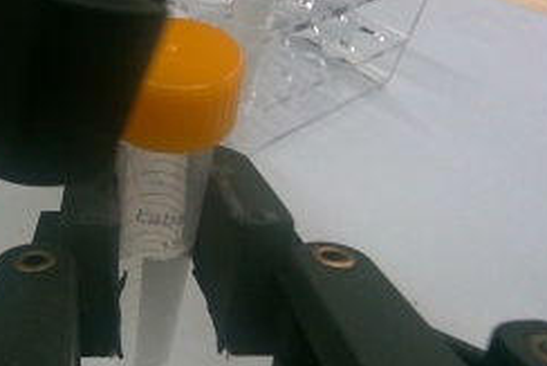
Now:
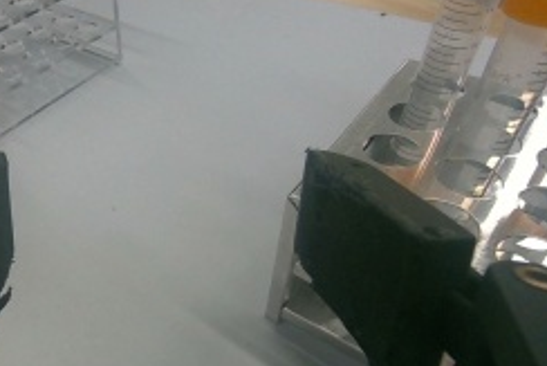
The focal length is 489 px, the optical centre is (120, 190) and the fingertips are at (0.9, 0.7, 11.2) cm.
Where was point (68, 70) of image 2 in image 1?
[331, 87]
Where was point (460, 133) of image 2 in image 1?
out of view
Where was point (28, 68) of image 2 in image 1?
[297, 78]
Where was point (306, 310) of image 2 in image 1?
out of view
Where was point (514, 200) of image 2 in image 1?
out of view
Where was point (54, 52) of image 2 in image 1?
[331, 64]
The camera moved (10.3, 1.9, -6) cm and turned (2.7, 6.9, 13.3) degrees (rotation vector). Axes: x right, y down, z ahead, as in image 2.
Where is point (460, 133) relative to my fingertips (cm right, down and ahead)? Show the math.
Match in image 1: out of view, so can't triangulate
Depth ~ 16.8 cm
Right of the camera = (x - centre x) * depth / focal length = (460 - 120) * 16.8 / 489 = 11.7 cm
Down from the camera = (y - centre y) * depth / focal length = (133 - 190) * 16.8 / 489 = -2.0 cm
Offset = (right, down, depth) - fingertips = (11.7, -2.0, 16.8) - (0.9, 0.7, 11.2) = (10.8, -2.7, 5.6) cm
Between the fingers? no
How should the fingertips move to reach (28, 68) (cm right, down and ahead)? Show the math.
Match in image 1: (297, 78)
Lens distortion: small
With the camera's turn undone = (297, 78) rotated by (-2.7, -6.9, -13.3) degrees = (206, 76)
Disparity in x = 206 - 28 = 178 px
Pixels from centre = 206 - 120 = 86 px
Depth = (focal length * move right - pixels from centre * move ahead) / disparity = (489 * 10.3 - 86 * (-6)) / 178 = (5036.7 - (-516)) / 178 = 5552.7 / 178 = 31.2 cm
Right of the camera = (x - centre x) * depth / focal length = (28 - 120) * 31.2 / 489 = -5.9 cm
Down from the camera = (y - centre y) * depth / focal length = (68 - 190) * 31.2 / 489 = -7.8 cm
Offset = (right, down, depth) - fingertips = (-5.9, -7.8, 31.2) - (0.9, 0.7, 11.2) = (-6.8, -8.5, 20.0) cm
Between the fingers? no
